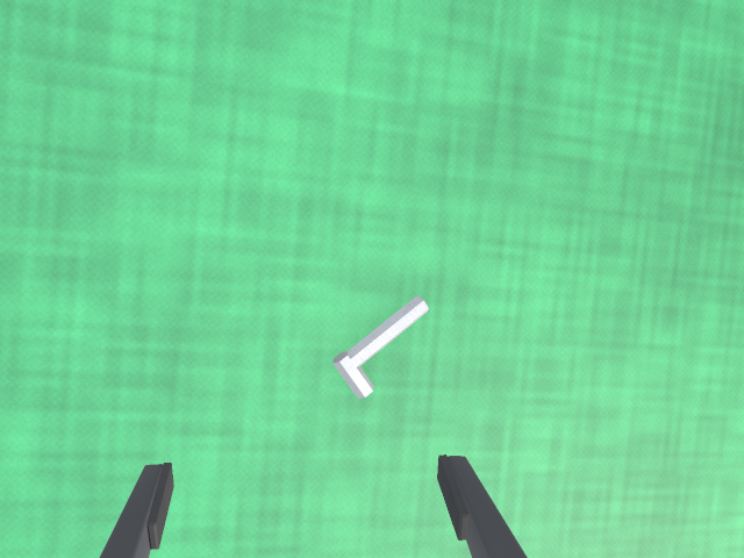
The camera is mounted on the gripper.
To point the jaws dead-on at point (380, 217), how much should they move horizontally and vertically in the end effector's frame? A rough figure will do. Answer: Right by 3cm / up by 4cm.
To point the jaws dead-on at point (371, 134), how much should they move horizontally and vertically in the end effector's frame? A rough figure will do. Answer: Right by 2cm / up by 6cm.
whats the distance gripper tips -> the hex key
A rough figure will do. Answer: 7cm.
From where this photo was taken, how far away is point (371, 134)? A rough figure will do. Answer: 22cm.
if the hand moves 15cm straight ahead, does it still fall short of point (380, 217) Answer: No.
